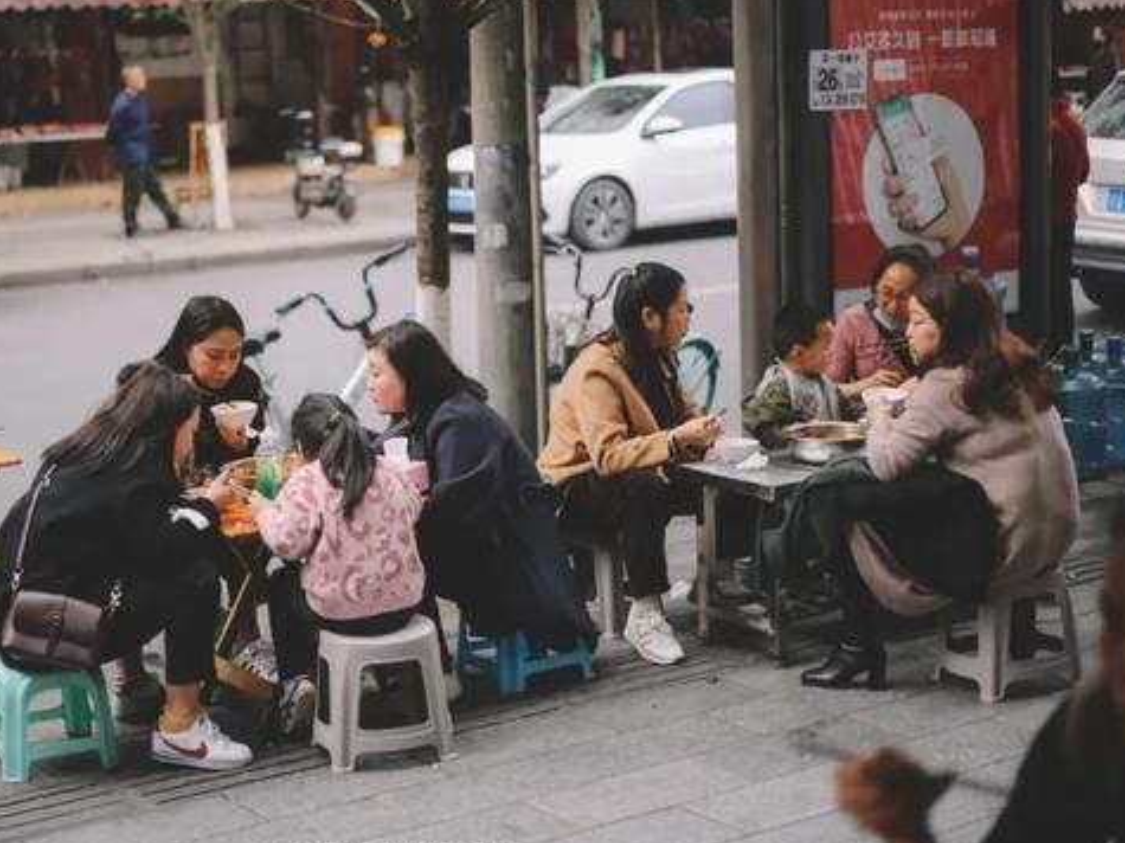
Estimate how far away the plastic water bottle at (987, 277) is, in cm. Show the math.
Endpoints: (961, 245), (1009, 300)
Physical size: about 32.6 cm
Apparent size = sqrt((1009 - 961)^2 + (300 - 245)^2) = 73 px
Focal length: about 2080 px
Depth = focal length * physical size / apparent size = 2080 * 32.6 / 73 = 928.9 cm
